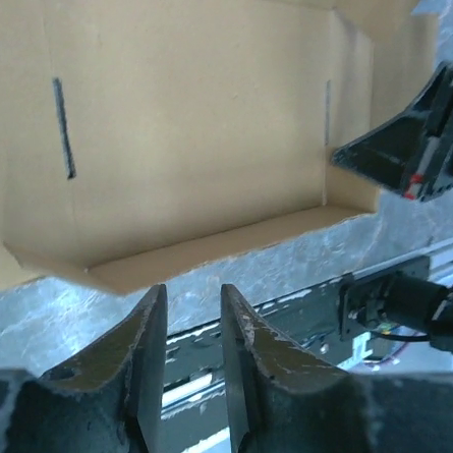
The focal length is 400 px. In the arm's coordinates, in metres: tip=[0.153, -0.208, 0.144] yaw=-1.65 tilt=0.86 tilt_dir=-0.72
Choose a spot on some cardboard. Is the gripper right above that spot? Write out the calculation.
Cardboard: at (169, 132)
Going straight down, the gripper lands at: (71, 235)
Gap right in the image ≈ 0.075 m
Gap up in the image ≈ 0.066 m
Image right, in the arm's axes = (cos(yaw), sin(yaw)) = (cos(-1.65), sin(-1.65)) = (-0.079, -0.997)
Image up, in the arm's axes = (-sin(yaw), cos(yaw)) = (0.997, -0.079)
Move = gap right × image right + gap up × image up = 0.075 × (-0.079, -0.997) + 0.066 × (0.997, -0.079) = (0.060, -0.080) m
Goal = tip + move = (0.153, -0.208) + (0.060, -0.080) = (0.213, -0.288) m
Length of the move = √(0.060² + (-0.080)²) = 0.100 m
Lined up (within 0.02 m)? 0.100 ≥ 0.02, so no
